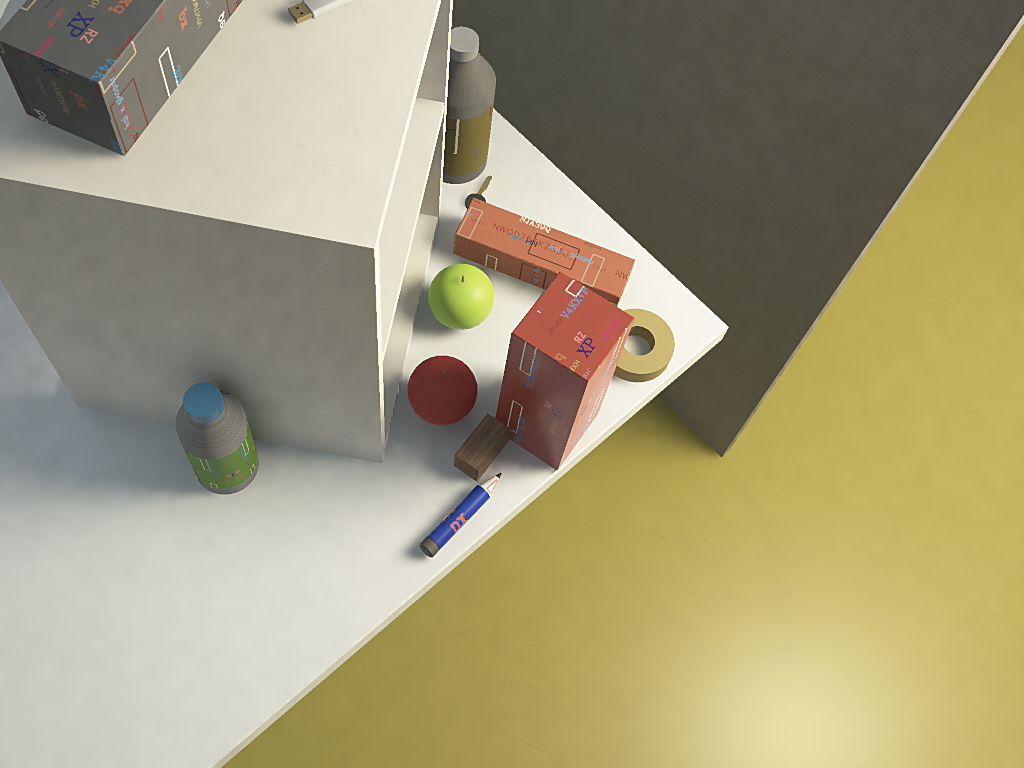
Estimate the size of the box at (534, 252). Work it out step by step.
True size ≈ 17.1 cm
Endpoints: (460, 224), (624, 287)
Apparent size = √((624 − 460)² + (287 − 224)²) = 176 px
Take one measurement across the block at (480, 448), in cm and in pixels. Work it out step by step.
True size ≈ 5.5 cm
Endpoints: (463, 471), (500, 423)
Apparent size = √((500 − 463)² + (471 − 423)²) = 61 px
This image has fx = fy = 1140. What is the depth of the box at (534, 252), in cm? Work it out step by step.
Depth = focal length × true size / apparent size = 1140 × 17.1 / 176 = 110.8 cm
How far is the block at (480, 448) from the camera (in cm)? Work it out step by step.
Depth = focal length × true size / apparent size = 1140 × 5.5 / 61 = 102.8 cm
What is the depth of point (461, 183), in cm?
117.7
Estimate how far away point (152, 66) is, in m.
0.71
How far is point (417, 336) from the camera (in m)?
1.10
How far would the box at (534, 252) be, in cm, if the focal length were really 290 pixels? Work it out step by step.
Depth = focal length × true size / apparent size = 290 × 17.1 / 176 = 28.2 cm
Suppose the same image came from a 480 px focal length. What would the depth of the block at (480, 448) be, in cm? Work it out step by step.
Depth = focal length × true size / apparent size = 480 × 5.5 / 61 = 43.3 cm
